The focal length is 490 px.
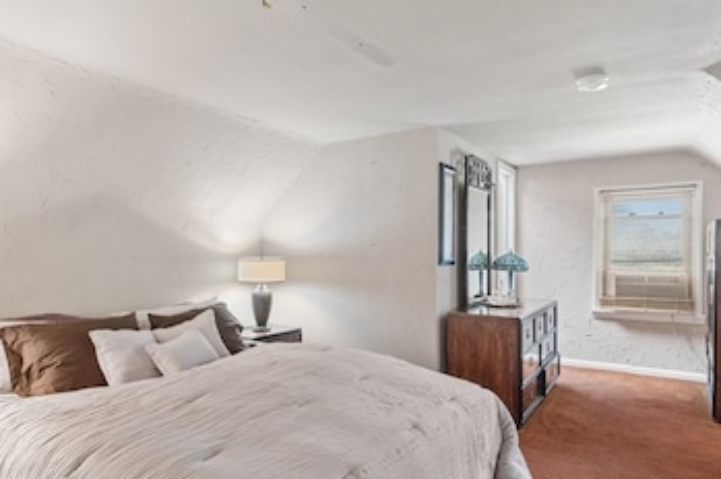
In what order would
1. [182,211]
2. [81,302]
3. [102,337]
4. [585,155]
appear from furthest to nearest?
[585,155], [182,211], [81,302], [102,337]

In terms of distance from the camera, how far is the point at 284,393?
7.20 ft

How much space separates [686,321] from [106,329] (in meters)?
5.34

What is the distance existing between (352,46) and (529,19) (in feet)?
2.59

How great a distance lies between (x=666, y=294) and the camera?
542cm

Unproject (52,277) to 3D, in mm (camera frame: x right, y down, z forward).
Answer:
(-2041, 255, 2986)

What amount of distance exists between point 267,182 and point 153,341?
1990mm

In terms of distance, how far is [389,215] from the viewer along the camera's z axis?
4.19m

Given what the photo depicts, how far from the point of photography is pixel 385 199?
423 centimetres

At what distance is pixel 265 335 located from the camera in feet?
13.1

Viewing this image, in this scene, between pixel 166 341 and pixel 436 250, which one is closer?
pixel 166 341

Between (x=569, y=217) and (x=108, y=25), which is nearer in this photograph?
(x=108, y=25)

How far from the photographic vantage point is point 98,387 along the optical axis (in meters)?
2.33

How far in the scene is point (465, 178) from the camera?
15.0 feet

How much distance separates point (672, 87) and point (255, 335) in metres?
3.35

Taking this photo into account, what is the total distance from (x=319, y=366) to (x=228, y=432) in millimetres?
901

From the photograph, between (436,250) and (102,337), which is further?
(436,250)

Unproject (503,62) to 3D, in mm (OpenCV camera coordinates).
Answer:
(732, -940, 2781)

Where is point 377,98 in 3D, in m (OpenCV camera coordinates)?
(0.07, -0.92, 3.27)

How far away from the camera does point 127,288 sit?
11.5 feet

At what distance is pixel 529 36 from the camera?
2.46 metres

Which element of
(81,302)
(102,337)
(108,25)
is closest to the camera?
(108,25)

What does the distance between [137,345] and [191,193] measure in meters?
1.52
